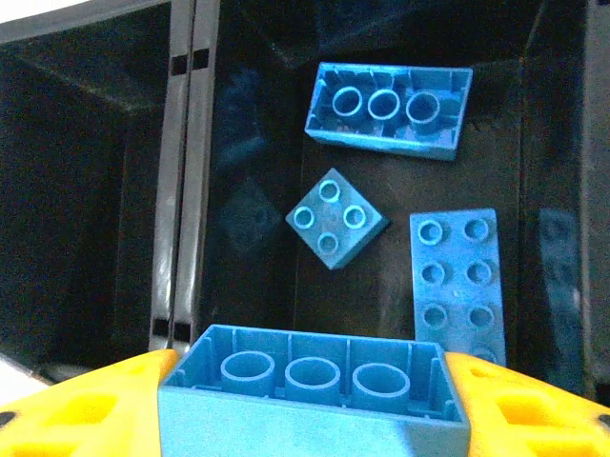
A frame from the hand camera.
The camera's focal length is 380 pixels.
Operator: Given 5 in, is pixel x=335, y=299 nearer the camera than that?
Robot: no
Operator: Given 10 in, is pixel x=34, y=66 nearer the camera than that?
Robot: yes
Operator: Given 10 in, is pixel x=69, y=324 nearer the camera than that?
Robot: yes
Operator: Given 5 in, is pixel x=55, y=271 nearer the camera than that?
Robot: no
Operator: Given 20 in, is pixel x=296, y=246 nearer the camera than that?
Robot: yes
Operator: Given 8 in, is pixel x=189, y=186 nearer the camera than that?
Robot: yes
